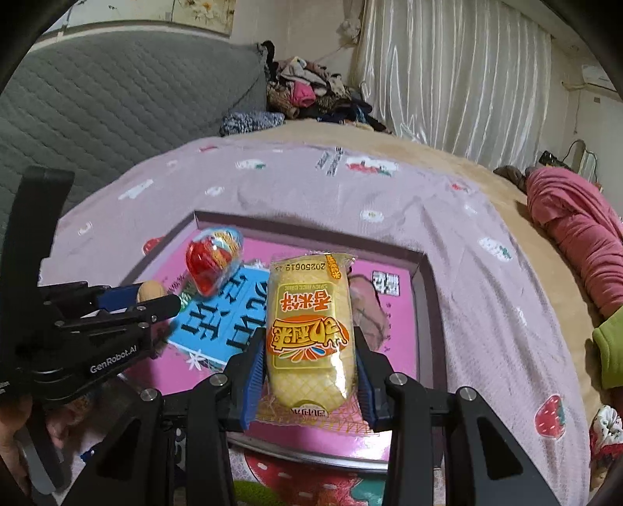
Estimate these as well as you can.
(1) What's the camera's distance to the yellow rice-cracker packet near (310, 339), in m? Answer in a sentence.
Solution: The range from the camera to the yellow rice-cracker packet near (310, 339) is 0.095 m.
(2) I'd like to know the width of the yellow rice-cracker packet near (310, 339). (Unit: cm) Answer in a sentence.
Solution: The true width of the yellow rice-cracker packet near (310, 339) is 3.7 cm.
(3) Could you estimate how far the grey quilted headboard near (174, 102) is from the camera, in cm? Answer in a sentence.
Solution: From where the picture was taken, the grey quilted headboard near (174, 102) is about 63.0 cm away.
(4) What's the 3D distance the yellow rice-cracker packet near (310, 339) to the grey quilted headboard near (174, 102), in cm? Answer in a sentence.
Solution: The estimated distance from the grey quilted headboard near (174, 102) to the yellow rice-cracker packet near (310, 339) is 100.4 cm.
